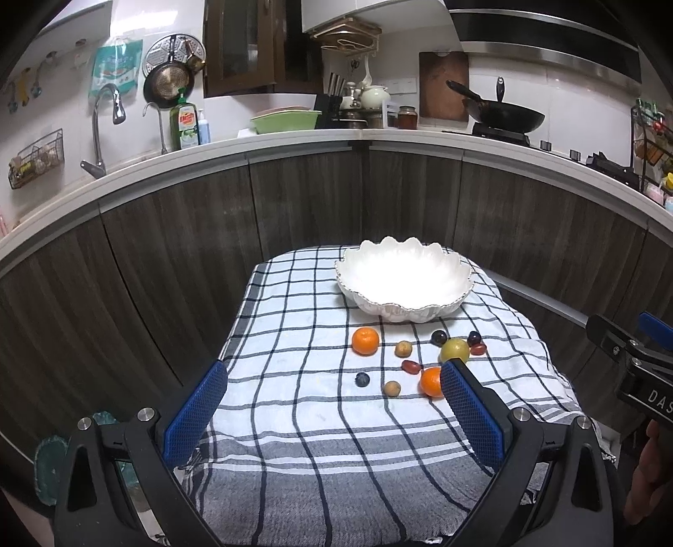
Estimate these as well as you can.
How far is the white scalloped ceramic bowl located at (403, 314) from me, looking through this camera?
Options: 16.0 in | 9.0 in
16.0 in
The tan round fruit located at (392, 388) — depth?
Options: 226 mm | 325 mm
325 mm
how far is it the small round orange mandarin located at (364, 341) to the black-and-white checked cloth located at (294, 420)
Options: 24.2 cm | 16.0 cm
16.0 cm
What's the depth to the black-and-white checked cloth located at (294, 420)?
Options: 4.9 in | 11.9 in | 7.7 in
11.9 in
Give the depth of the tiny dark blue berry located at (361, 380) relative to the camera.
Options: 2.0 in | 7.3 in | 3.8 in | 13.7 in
13.7 in
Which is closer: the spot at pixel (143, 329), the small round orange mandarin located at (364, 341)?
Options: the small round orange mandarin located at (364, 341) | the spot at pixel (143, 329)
the small round orange mandarin located at (364, 341)
